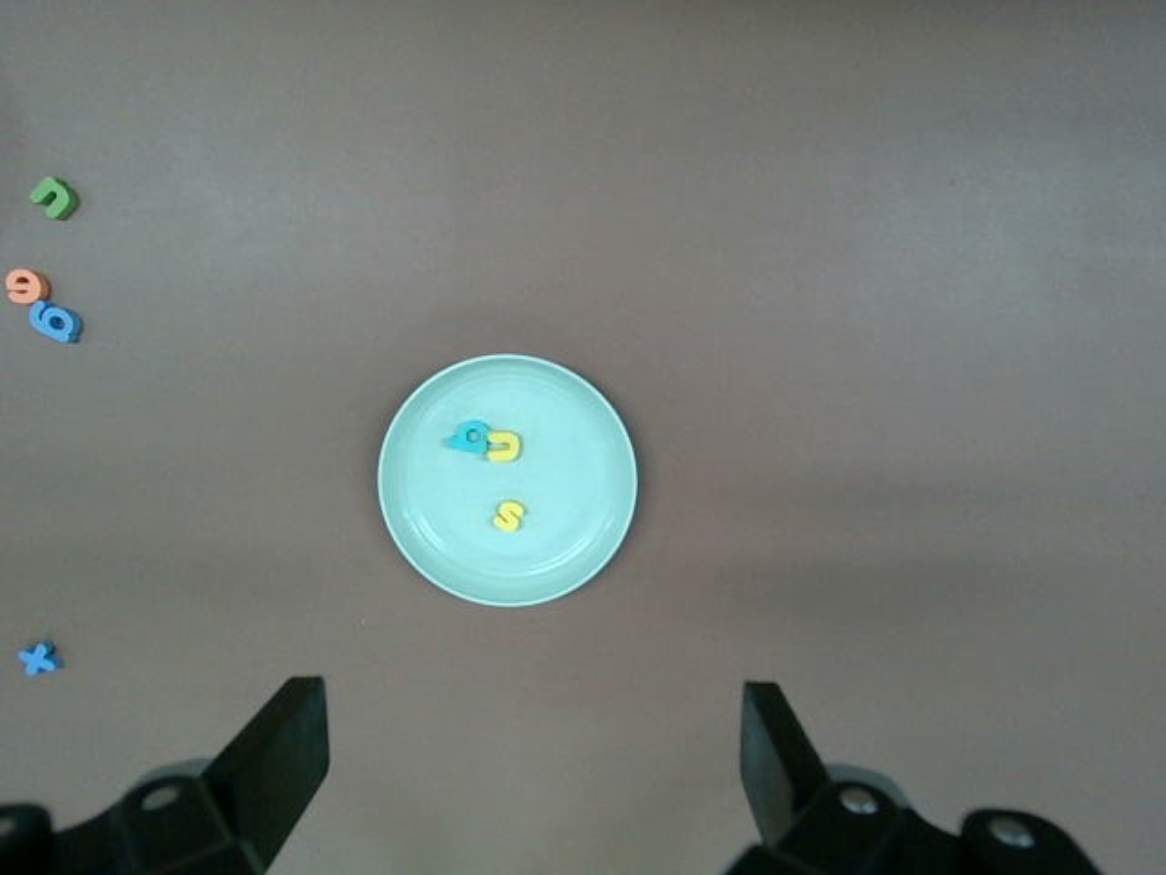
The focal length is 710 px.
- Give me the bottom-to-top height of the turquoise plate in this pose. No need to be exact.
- Roughly 2 centimetres
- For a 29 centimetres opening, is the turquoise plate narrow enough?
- Yes
